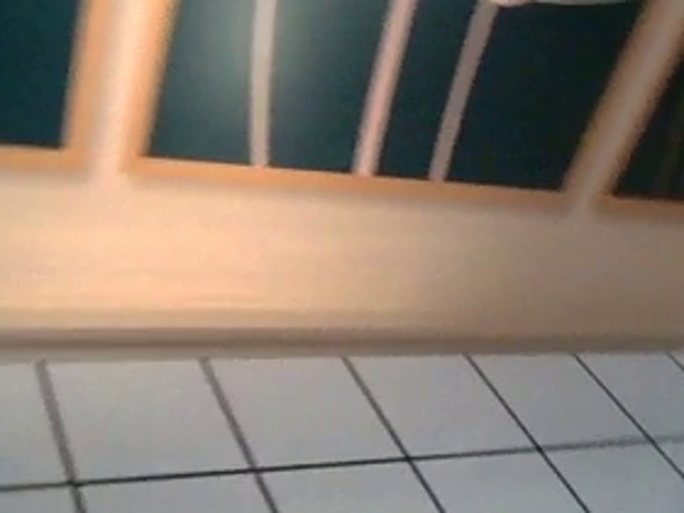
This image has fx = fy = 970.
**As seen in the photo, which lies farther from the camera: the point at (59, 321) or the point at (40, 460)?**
My answer is the point at (59, 321).

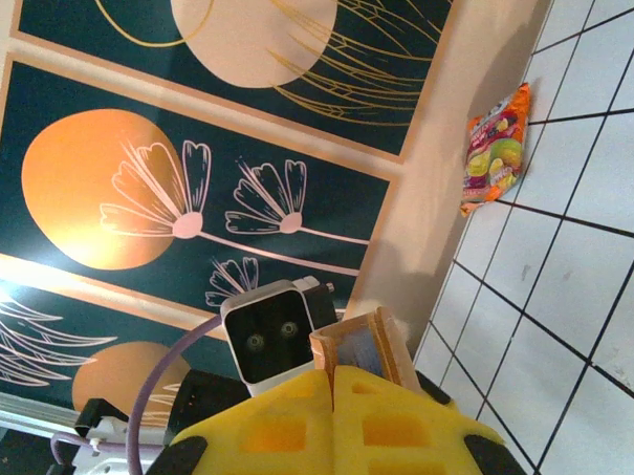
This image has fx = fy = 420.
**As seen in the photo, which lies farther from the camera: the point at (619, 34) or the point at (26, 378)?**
My answer is the point at (26, 378).

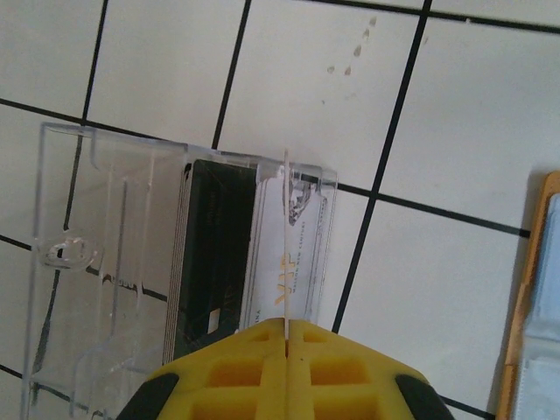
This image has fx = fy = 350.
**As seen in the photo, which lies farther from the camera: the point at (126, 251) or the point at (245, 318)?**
My answer is the point at (126, 251).

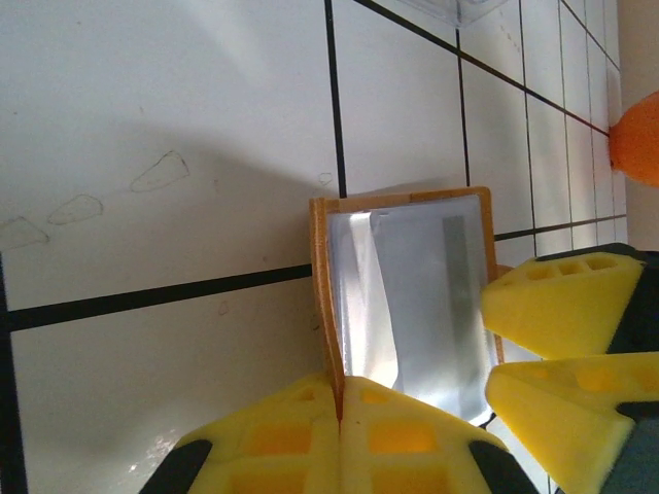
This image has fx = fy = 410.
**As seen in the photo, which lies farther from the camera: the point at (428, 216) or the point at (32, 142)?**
My answer is the point at (428, 216).

